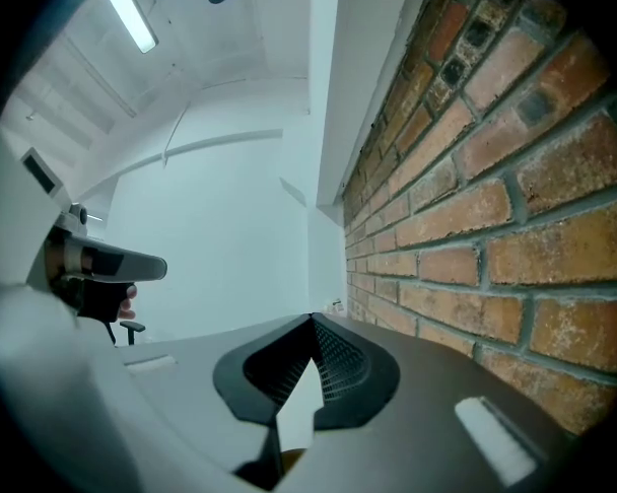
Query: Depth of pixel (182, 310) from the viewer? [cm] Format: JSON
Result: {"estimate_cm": 90}
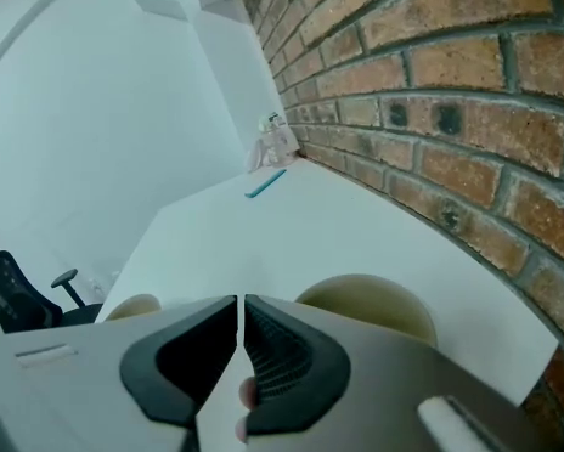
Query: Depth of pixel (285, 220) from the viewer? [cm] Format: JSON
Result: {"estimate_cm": 36}
